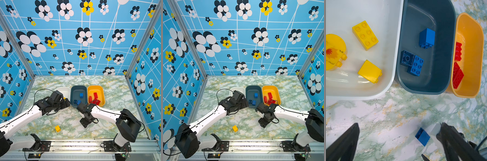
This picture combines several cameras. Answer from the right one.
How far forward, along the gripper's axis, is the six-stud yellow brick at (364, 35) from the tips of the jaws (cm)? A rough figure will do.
roughly 15 centimetres
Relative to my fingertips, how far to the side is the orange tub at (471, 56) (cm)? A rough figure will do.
29 centimetres right
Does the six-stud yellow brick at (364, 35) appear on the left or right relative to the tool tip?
left
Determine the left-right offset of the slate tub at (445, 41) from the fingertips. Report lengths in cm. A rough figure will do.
14 centimetres right
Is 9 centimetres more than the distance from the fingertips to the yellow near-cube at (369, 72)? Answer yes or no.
no
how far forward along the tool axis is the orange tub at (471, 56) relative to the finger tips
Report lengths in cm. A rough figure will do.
roughly 28 centimetres
